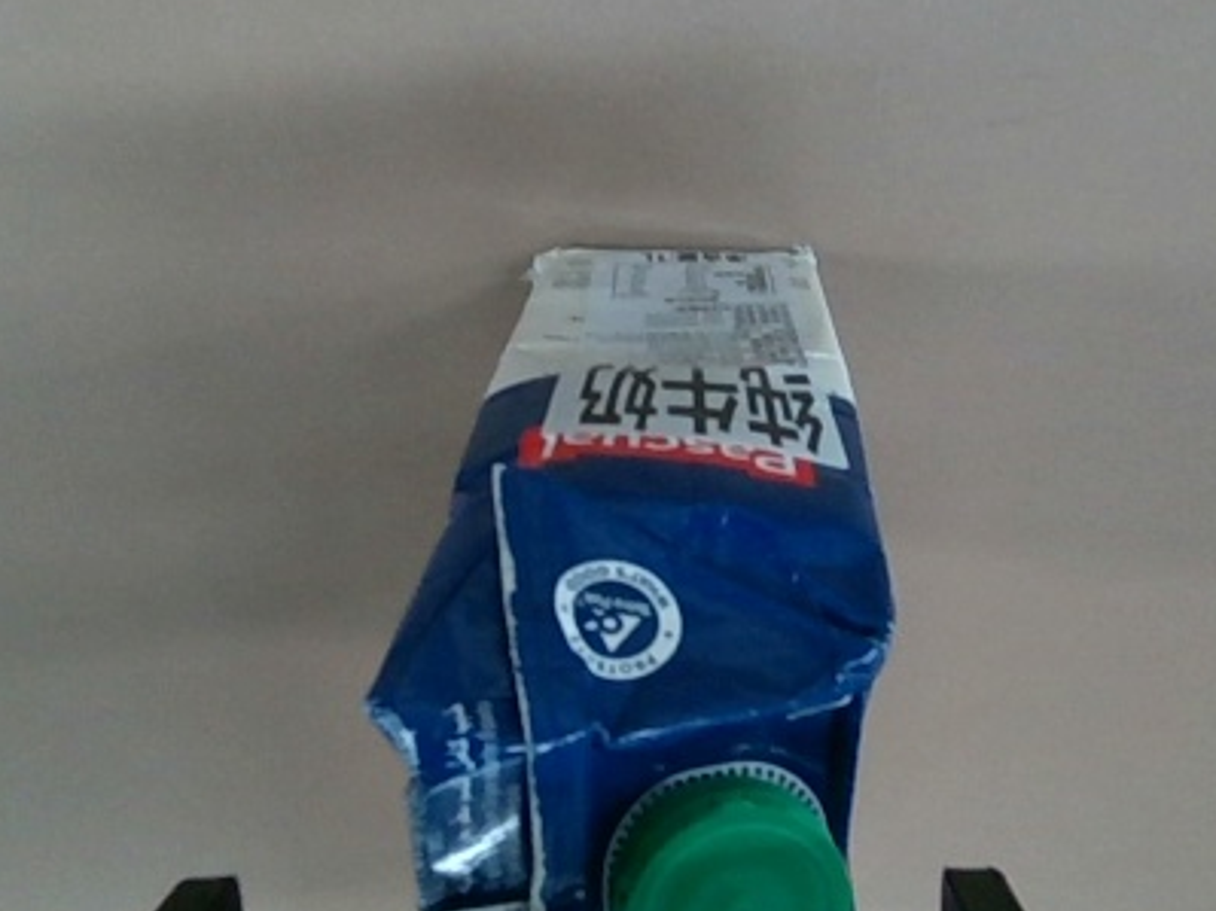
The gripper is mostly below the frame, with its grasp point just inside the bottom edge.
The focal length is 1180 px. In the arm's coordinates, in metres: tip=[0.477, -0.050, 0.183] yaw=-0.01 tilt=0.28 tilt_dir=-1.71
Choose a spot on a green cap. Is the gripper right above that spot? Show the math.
Green cap: at (729, 897)
Going straight down, the gripper lands at: (594, 890)
Gap right in the picture ≈ 0.019 m
Gap up in the picture ≈ 0.011 m
Picture right, in the arm's axes = (cos(yaw), sin(yaw)) = (cos(-0.01), sin(-0.01)) = (1.000, -0.010)
Picture up, in the arm's axes = (-sin(yaw), cos(yaw)) = (0.010, 1.000)
Move = gap right × picture right + gap up × picture up = 0.019 × (1.000, -0.010) + 0.011 × (0.010, 1.000) = (0.019, 0.011) m
Target = tip + move = (0.477, -0.050) + (0.019, 0.011) = (0.496, -0.039) m
Length of the move = √(0.019² + 0.011²) = 0.022 m
Lined up (within 0.02 m)? 0.022 ≥ 0.02, so no
